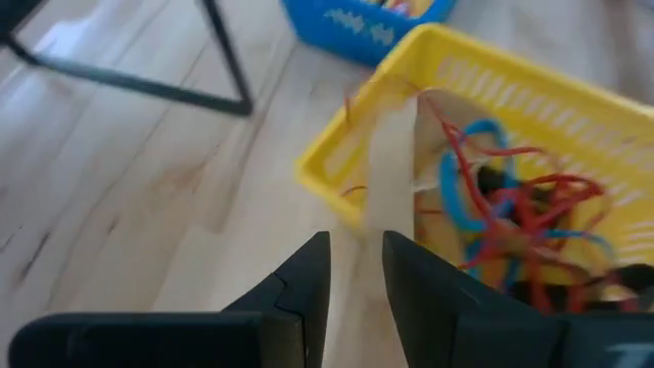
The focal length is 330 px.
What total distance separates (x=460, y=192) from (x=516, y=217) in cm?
2.8

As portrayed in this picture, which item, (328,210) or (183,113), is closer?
(328,210)

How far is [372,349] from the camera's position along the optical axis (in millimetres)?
156

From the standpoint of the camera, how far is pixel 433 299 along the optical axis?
0.221 feet

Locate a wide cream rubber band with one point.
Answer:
[383, 214]

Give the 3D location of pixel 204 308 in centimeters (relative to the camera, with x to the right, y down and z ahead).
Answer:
(-6.3, 6.2, 16.8)

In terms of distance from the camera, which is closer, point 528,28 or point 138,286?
point 138,286

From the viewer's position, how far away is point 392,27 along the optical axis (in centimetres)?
18.8

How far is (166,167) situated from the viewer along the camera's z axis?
20.9cm

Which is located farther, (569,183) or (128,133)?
(128,133)

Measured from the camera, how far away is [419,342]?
0.076 metres

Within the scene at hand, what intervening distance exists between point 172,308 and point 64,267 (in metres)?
0.069

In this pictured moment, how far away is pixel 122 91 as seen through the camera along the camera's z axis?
240 mm

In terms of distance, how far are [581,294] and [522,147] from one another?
7.5 cm

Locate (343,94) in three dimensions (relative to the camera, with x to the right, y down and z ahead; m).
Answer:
(0.010, -0.064, 0.228)

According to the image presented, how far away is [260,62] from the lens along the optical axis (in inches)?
9.70

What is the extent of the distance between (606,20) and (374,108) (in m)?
0.219

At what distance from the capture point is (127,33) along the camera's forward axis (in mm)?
270
